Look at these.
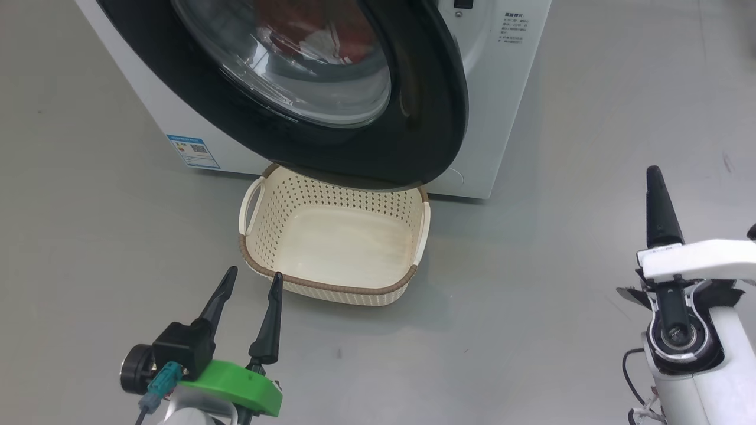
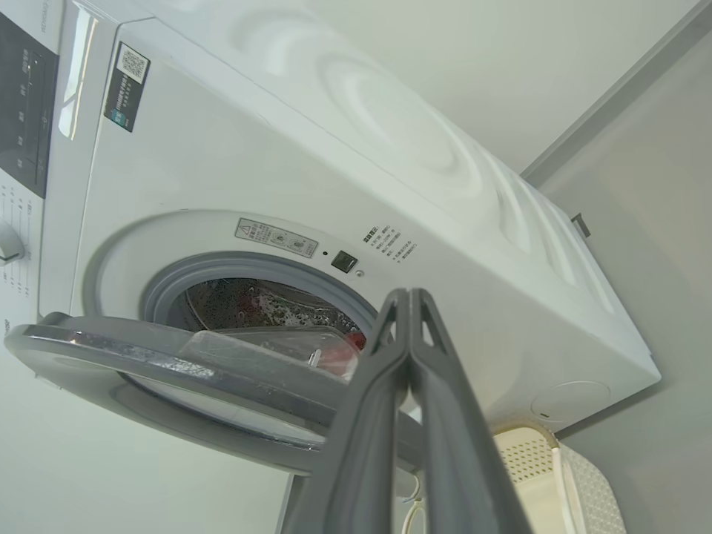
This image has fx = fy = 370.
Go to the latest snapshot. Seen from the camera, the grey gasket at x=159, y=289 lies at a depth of 426 mm.
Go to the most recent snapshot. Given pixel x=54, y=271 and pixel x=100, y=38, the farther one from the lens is pixel x=54, y=271.
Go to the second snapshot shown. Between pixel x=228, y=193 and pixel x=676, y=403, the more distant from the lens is pixel x=676, y=403.
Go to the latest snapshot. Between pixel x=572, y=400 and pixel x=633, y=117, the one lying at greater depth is pixel x=633, y=117.
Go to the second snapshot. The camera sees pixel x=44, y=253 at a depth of 417 mm.
